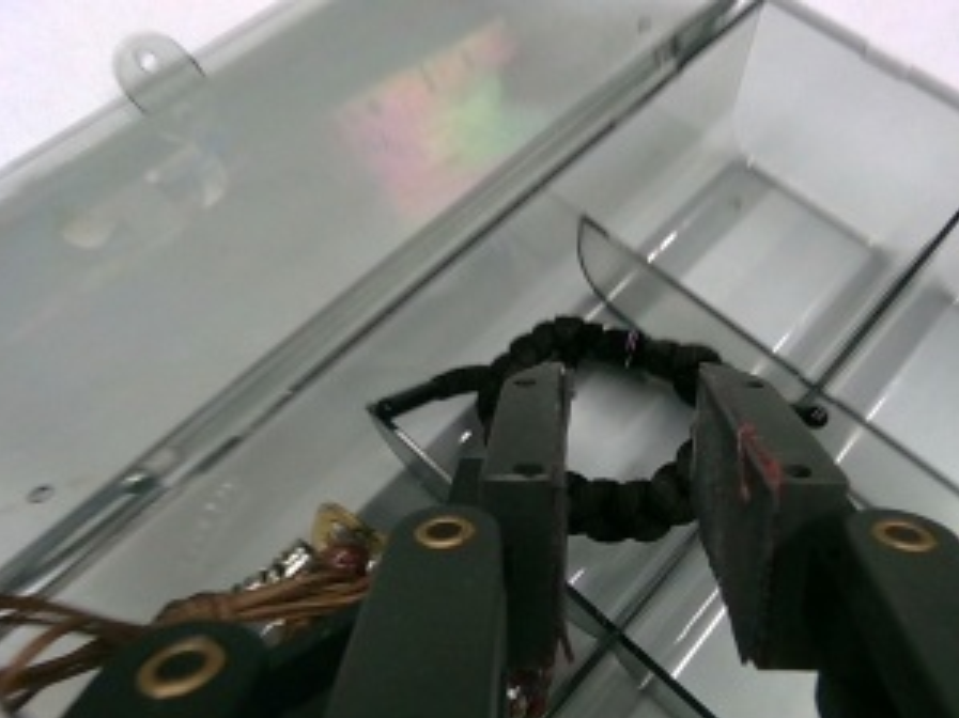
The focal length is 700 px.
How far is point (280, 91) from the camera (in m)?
0.193
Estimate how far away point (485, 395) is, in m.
0.139
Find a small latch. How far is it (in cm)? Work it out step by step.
Location: (161, 72)
Edges: (126, 88), (180, 49)
Size in the image = sqrt((180 - 126)**2 + (88 - 49)**2) = 67 px
True size ~ 1.9 cm
Distance from the camera = focal length * true size / size in the image = 700 * 1.9 / 67 = 19.9 cm
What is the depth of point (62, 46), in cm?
19.8
